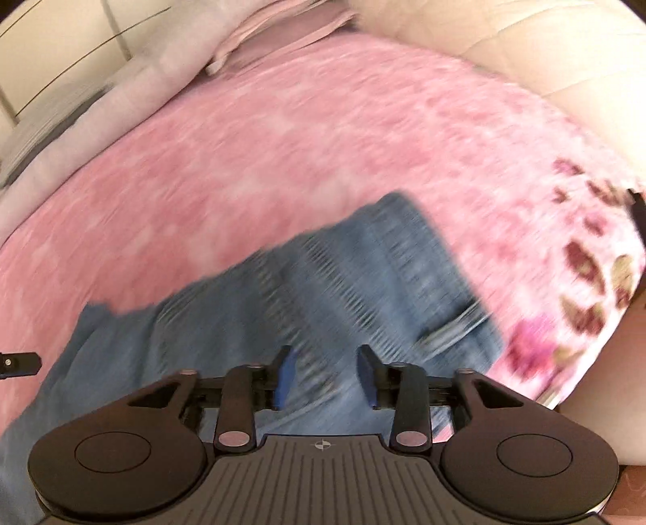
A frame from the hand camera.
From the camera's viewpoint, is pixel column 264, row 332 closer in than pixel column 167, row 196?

yes

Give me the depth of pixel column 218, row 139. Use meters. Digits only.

0.435

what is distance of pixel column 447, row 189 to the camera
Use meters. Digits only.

0.293

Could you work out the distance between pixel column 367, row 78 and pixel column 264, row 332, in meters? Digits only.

0.497

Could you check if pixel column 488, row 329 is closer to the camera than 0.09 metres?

no

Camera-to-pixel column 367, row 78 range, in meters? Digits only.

0.458

